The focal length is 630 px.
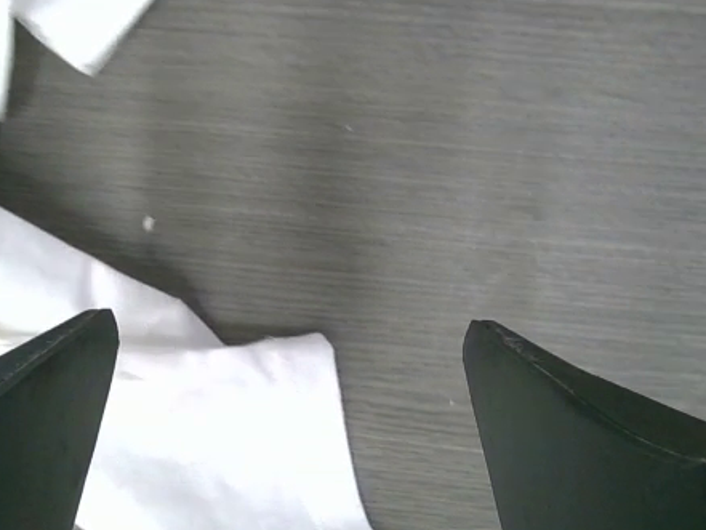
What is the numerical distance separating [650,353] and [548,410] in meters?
0.16

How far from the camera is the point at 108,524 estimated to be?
21.2 centimetres

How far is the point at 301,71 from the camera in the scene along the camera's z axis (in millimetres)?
223

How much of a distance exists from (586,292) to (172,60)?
175 mm

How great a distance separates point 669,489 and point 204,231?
0.19 meters

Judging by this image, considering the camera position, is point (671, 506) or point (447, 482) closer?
point (671, 506)

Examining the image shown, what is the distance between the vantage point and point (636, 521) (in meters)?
0.08

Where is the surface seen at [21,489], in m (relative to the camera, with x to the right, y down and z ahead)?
(-0.054, 0.036, 0.097)

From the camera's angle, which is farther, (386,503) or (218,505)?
(386,503)

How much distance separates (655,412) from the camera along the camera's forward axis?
0.09 metres

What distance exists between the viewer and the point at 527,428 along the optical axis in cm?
11.4

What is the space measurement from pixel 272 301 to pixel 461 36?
0.386 ft

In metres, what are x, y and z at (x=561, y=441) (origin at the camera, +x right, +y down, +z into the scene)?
(0.032, 0.027, 0.100)

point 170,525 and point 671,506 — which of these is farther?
point 170,525

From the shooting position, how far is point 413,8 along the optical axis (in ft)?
0.73

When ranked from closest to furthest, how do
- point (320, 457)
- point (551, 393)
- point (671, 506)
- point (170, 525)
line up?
1. point (671, 506)
2. point (551, 393)
3. point (170, 525)
4. point (320, 457)

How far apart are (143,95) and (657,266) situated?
199 millimetres

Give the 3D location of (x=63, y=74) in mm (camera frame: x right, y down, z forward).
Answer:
(-105, -69, 218)

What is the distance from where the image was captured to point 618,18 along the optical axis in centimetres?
22.6

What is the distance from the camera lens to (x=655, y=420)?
0.294 feet

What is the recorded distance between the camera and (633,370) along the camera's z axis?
9.76 inches

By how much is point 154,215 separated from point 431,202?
0.336 feet

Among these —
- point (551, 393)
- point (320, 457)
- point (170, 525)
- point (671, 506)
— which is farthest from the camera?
point (320, 457)
